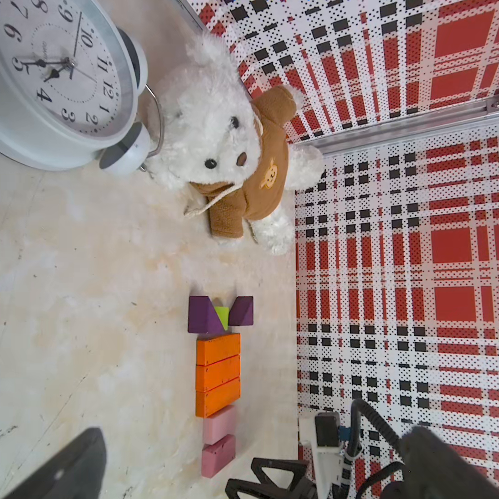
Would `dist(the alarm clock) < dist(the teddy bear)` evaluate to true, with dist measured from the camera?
yes
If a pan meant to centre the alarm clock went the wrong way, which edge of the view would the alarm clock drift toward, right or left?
left
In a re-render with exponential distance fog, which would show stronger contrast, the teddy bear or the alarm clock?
the alarm clock
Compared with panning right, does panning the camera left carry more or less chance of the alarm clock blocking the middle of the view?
more
